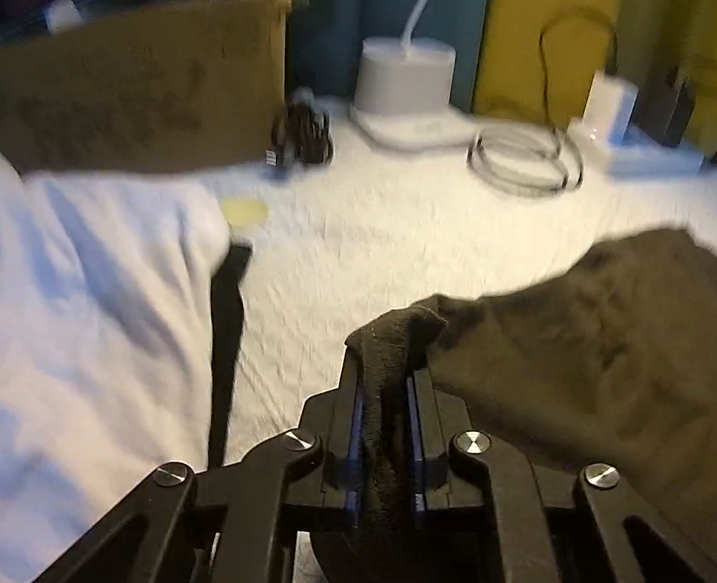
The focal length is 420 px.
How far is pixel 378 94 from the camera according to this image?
1.085 feet

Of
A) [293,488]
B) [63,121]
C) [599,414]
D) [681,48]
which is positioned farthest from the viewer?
[681,48]

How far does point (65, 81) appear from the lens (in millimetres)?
201

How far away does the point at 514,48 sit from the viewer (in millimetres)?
331

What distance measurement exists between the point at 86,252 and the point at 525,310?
21.2 cm

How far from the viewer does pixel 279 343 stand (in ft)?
0.641

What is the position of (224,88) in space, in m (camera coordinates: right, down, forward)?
(-0.093, -0.135, 0.247)

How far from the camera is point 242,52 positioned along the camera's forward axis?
0.233 metres

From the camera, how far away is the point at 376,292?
8.71 inches

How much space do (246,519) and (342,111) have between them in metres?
0.382

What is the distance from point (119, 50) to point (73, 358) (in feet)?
0.625

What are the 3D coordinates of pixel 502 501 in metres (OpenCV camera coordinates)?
(0.024, 0.036, 0.062)

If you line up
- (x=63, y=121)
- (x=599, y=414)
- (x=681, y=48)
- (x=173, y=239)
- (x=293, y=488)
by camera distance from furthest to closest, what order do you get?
1. (x=681, y=48)
2. (x=63, y=121)
3. (x=173, y=239)
4. (x=599, y=414)
5. (x=293, y=488)

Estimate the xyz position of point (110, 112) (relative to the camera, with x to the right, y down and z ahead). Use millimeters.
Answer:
(-173, -117, 229)

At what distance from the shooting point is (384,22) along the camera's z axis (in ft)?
1.055

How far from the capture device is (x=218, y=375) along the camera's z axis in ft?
0.582

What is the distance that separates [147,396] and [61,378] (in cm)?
4.2

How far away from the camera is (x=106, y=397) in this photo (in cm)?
14.3

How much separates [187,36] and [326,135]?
0.142 meters

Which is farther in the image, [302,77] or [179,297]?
[302,77]

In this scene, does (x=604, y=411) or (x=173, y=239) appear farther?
(x=173, y=239)

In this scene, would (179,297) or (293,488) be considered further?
(179,297)
